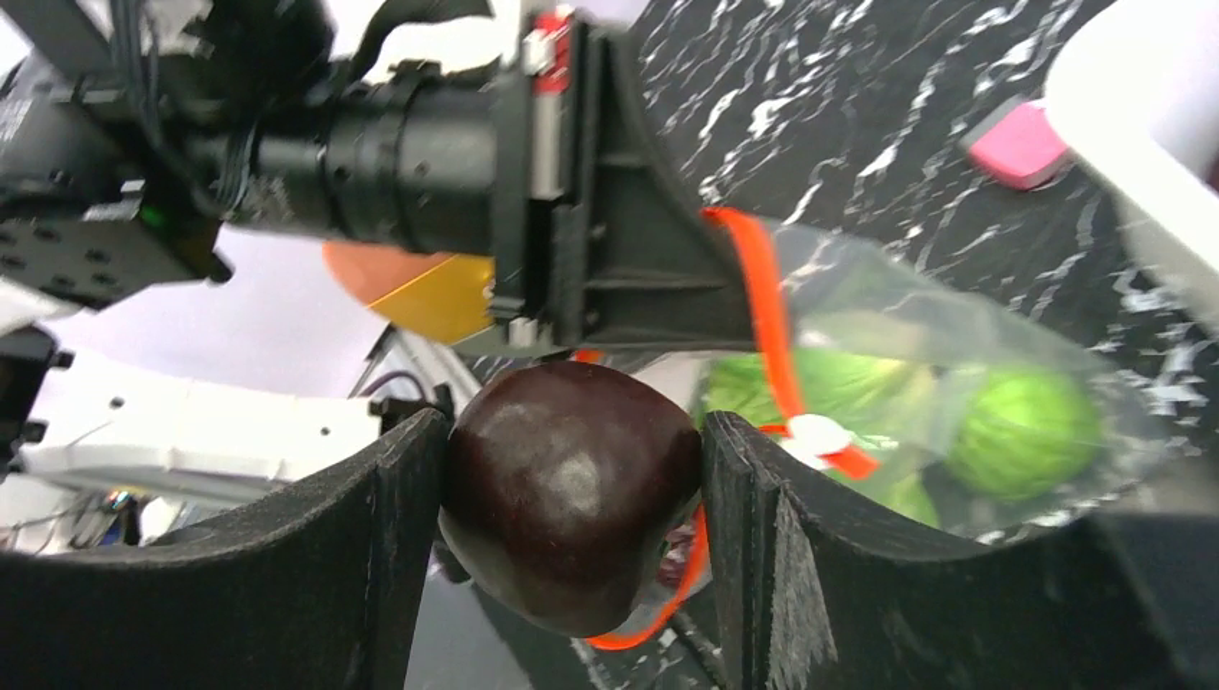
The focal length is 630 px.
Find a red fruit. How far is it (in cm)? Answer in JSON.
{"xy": [572, 444], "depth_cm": 12.9}
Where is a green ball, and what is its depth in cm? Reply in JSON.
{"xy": [1029, 437], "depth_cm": 29.7}
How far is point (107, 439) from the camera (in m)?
0.37
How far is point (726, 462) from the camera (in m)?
0.12
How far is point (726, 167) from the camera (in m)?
0.55
